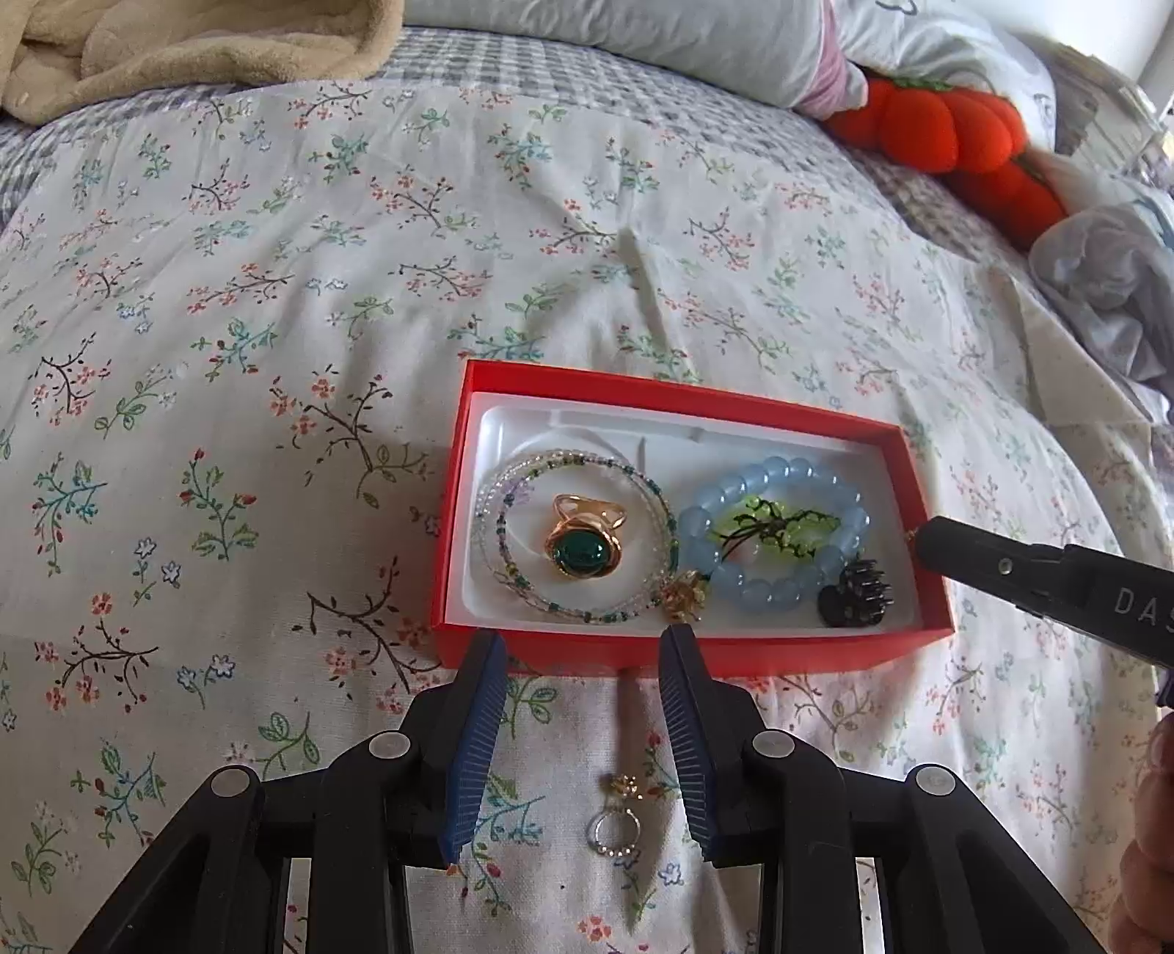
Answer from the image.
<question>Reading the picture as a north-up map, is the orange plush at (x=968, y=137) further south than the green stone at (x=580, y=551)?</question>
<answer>no</answer>
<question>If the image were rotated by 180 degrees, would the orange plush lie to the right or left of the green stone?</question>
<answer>left</answer>
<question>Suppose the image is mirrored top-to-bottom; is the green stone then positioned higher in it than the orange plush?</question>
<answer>yes</answer>
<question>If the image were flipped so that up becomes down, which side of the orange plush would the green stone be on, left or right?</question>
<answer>left</answer>
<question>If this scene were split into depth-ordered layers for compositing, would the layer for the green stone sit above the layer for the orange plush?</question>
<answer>yes</answer>
